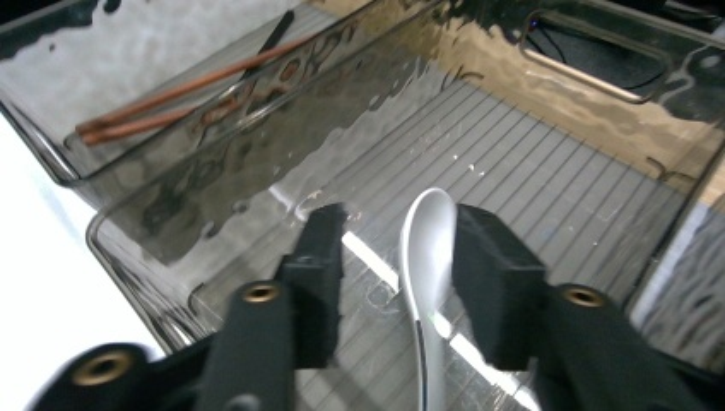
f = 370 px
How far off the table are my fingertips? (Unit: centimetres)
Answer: 8.7 cm
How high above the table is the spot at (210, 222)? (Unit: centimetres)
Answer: 3.4 cm
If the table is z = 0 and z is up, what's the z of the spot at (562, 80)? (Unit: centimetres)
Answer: 2.3 cm
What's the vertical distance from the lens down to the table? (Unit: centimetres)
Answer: 18.4 cm
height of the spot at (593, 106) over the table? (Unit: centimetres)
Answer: 1.6 cm
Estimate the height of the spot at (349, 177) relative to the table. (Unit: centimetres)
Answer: 0.0 cm
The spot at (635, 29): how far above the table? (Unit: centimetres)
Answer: 6.4 cm
